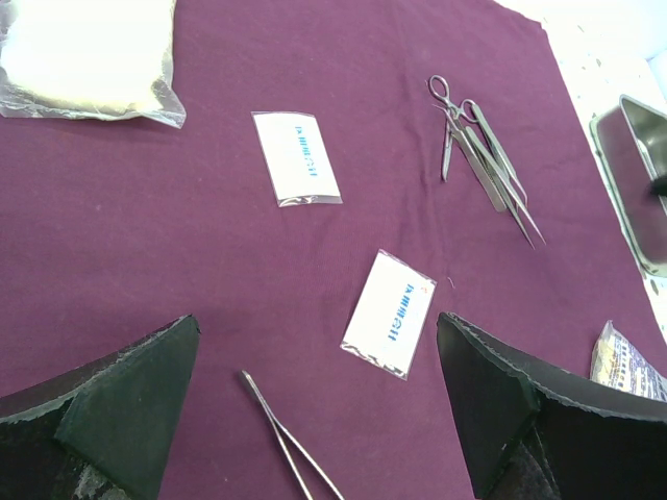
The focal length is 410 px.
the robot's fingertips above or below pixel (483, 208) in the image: below
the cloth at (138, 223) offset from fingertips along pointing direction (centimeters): 7.2
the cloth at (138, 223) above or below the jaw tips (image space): above
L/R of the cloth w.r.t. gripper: left
